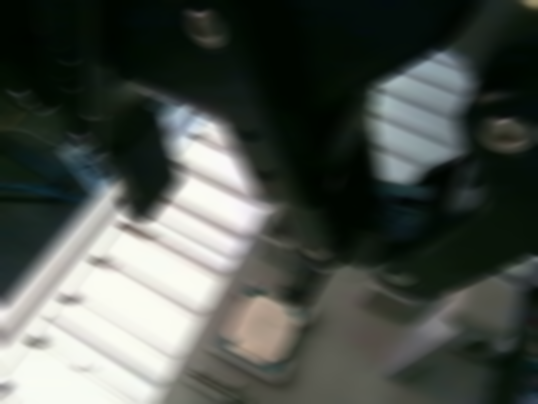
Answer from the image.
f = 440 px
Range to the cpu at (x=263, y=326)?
About 322 mm.

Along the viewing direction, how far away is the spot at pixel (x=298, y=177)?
Maybe 86 mm.

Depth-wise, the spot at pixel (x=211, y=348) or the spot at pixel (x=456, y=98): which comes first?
The spot at pixel (x=211, y=348) is nearer.

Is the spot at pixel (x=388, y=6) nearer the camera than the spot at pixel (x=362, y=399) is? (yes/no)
yes

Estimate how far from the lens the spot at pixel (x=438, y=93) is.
About 494 mm.

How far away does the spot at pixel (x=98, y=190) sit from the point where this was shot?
Maybe 1309 mm.

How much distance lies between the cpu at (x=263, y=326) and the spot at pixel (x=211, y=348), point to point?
About 41 mm apart.

